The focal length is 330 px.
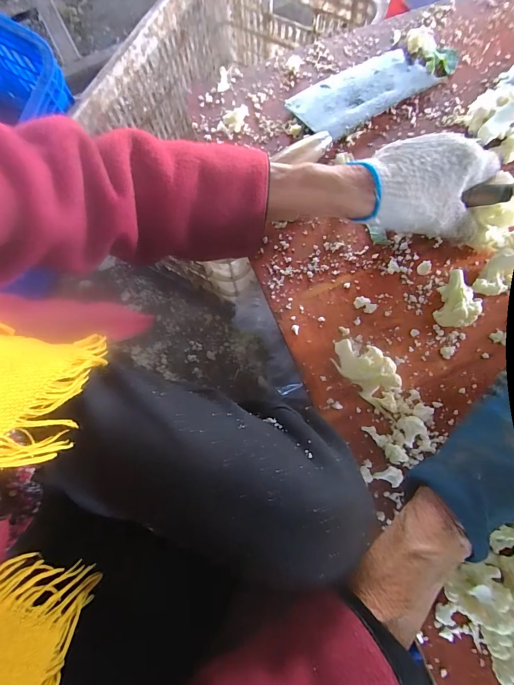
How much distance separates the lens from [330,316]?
331 millimetres

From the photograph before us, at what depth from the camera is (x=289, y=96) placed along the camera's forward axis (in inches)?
15.46

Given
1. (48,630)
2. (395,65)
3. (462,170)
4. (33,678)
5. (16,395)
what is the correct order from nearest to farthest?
(16,395)
(33,678)
(48,630)
(462,170)
(395,65)

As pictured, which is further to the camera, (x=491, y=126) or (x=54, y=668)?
(x=491, y=126)

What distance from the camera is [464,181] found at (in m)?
0.27

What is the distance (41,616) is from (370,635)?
0.626 feet

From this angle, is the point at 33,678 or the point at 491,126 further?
the point at 491,126

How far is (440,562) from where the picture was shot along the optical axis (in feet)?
0.71

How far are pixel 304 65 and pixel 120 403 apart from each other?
0.44 m

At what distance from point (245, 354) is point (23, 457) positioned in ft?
1.83

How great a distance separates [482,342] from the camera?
0.32m

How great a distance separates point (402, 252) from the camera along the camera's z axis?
1.124ft

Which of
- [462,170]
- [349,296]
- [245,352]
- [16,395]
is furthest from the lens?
[245,352]

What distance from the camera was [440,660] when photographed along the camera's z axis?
267 millimetres

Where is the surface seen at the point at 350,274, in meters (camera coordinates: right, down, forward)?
(0.096, -0.070, 0.341)

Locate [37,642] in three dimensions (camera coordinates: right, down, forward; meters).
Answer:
(-0.118, 0.161, 0.179)

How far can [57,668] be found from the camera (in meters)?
0.18

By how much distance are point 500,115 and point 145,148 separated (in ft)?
1.21

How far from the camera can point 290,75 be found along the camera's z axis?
40.2 centimetres

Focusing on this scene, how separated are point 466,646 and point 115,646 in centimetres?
29.5

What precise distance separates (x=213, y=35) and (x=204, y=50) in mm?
32

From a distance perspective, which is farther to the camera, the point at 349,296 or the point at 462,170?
the point at 349,296

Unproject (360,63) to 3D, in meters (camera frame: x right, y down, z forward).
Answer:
(0.125, -0.336, 0.399)
